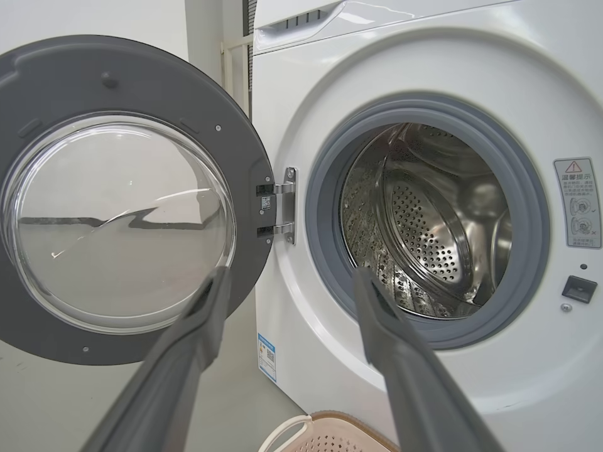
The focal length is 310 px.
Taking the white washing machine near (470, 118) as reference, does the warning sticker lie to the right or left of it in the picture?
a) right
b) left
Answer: a
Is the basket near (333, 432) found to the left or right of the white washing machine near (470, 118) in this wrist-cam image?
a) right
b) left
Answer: b
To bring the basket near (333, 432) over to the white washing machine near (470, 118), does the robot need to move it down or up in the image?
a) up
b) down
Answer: a
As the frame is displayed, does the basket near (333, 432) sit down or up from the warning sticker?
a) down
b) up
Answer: a
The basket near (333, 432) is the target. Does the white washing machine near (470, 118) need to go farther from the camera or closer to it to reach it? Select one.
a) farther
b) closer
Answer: a
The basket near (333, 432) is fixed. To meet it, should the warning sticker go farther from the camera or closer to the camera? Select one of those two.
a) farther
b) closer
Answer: a
